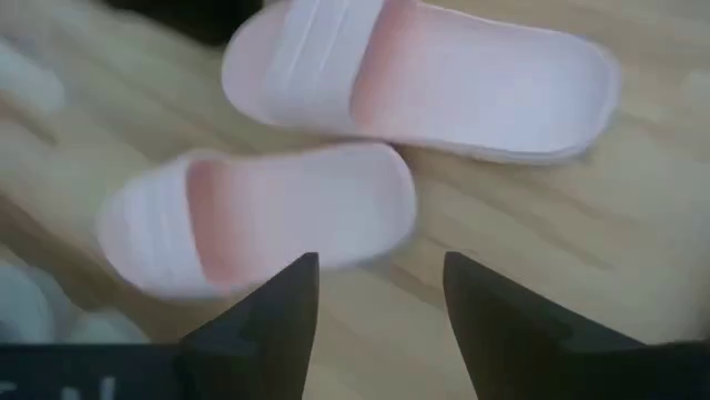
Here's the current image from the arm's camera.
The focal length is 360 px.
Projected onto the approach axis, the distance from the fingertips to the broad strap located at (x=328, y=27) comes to 0.15 m.
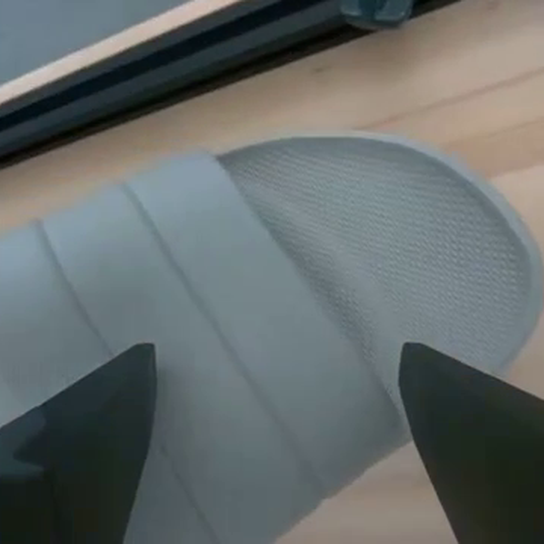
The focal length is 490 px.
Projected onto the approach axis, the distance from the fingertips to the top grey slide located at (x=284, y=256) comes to 0.03 m.
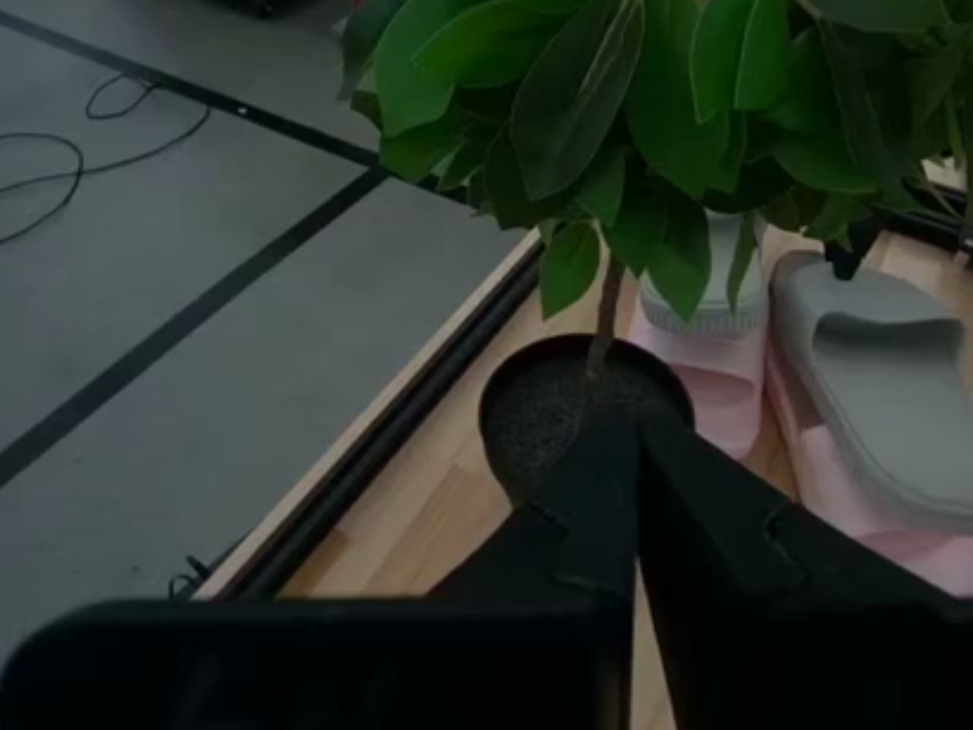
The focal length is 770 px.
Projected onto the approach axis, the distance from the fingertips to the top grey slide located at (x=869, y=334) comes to 0.38 m.
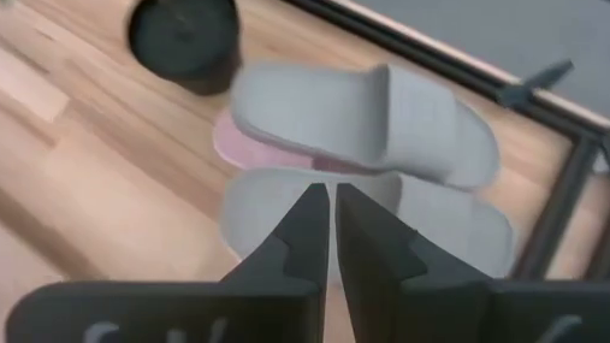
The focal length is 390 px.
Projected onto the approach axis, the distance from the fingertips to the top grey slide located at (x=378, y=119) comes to 0.24 m.
